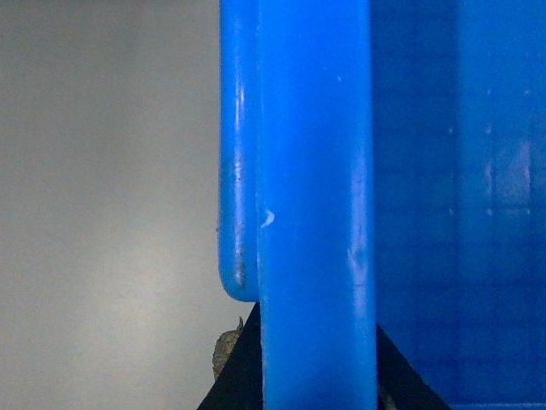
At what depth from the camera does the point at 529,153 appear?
223 millimetres

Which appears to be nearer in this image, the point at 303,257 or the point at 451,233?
the point at 303,257

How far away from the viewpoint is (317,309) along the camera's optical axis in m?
0.06

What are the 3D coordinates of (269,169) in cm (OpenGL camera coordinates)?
(-0.1, 0.6, -6.4)

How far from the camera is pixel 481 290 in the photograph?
219mm

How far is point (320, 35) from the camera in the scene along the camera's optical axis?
0.06 meters

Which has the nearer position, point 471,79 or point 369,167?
point 369,167

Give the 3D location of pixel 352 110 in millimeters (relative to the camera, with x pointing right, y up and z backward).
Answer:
(12, 15, -64)

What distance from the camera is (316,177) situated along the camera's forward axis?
6.3 cm

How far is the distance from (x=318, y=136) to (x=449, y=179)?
0.18 m

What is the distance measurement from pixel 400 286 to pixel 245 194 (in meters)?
0.17

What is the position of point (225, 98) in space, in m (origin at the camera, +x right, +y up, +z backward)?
(-0.009, 0.020, -0.073)

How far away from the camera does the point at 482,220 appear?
0.723ft

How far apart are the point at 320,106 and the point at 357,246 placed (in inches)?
0.90

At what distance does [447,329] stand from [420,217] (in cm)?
6.2

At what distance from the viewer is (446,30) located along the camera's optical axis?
0.23 meters

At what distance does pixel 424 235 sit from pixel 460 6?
5.11 inches

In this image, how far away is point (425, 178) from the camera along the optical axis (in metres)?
0.22

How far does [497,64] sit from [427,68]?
38 millimetres

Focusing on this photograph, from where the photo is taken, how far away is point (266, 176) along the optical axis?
6.4 centimetres

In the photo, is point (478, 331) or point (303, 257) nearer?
point (303, 257)
